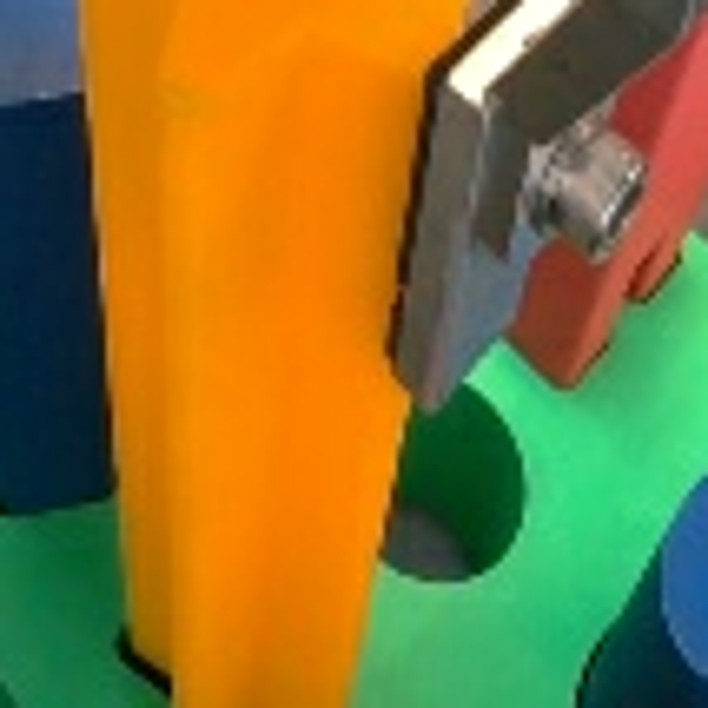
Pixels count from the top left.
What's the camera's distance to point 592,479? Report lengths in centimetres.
28.8 cm.
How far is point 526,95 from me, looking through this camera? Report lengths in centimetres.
10.3 cm.
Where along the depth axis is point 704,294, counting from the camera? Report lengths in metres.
0.330 m.
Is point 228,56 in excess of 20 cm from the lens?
No.
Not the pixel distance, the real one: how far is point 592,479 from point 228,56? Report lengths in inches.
7.7 in.
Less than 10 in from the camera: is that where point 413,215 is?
Yes.
